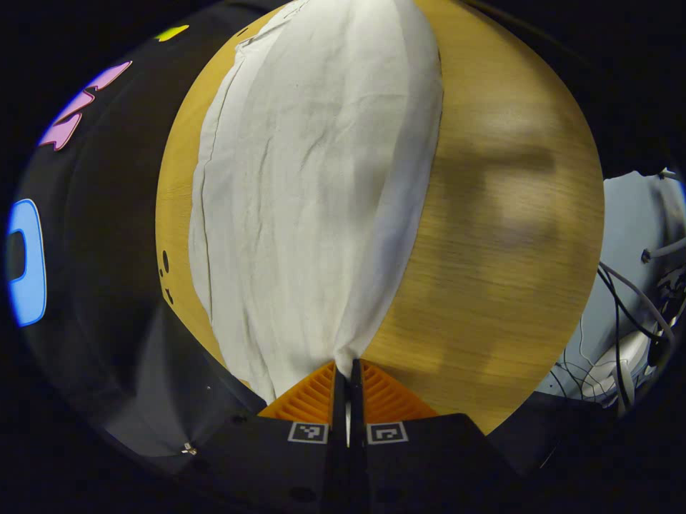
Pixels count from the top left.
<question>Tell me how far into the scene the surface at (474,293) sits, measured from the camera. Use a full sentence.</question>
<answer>The z-distance from the camera to the surface at (474,293) is 90 mm.</answer>
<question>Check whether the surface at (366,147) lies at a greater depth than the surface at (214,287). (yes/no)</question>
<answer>No</answer>
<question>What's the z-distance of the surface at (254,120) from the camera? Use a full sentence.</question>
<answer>The camera is separated from the surface at (254,120) by 160 mm.</answer>
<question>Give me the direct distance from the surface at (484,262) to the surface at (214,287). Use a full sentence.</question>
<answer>From the surface at (484,262) to the surface at (214,287) it is 257 mm.</answer>
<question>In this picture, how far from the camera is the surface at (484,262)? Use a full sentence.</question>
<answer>The surface at (484,262) is at a depth of 86 mm.</answer>
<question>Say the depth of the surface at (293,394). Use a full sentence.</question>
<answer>Seen from the camera, the surface at (293,394) lies at a depth of 93 mm.</answer>
